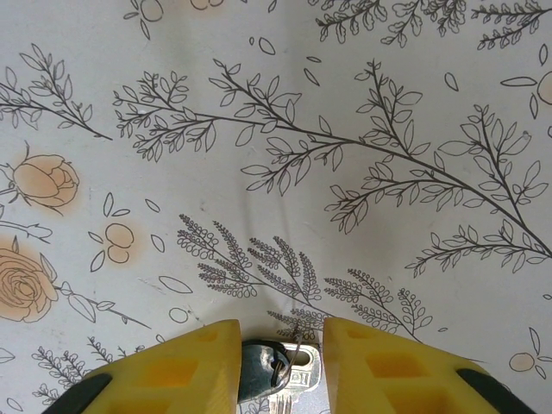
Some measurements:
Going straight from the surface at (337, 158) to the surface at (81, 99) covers 0.07 m.
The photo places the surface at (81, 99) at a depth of 0.09 m.
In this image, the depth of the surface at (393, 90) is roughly 0.09 m.
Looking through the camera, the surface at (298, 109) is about 0.09 m away.
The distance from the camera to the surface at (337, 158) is 0.10 m.
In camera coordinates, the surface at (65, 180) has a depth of 0.10 m.
